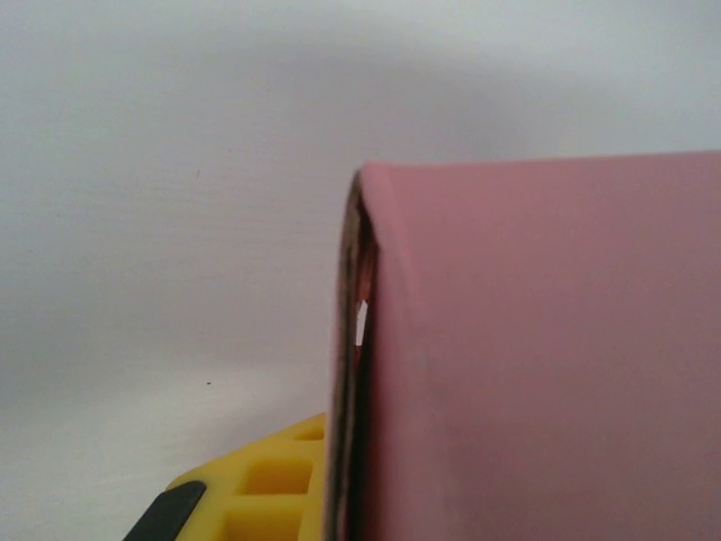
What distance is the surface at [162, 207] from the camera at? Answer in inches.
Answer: ~7.0 inches
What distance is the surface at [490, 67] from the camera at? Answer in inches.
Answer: ~10.6 inches
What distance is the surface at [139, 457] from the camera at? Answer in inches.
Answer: ~6.2 inches
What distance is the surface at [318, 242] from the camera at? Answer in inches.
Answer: ~8.0 inches
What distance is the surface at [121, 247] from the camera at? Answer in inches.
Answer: ~6.7 inches
